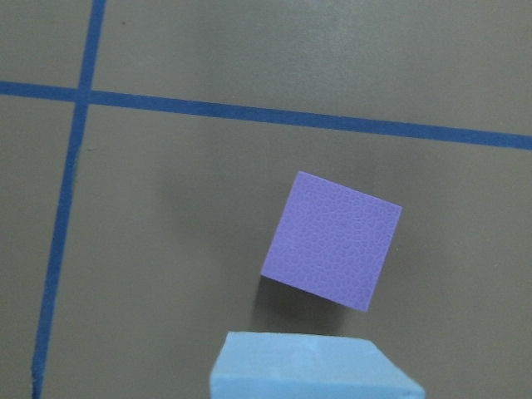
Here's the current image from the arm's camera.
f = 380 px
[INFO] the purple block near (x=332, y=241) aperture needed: 0.062 meters.
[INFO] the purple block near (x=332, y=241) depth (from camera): 0.212 meters.
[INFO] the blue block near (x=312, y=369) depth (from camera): 0.115 meters.
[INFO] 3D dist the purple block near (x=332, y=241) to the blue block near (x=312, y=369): 0.104 meters.
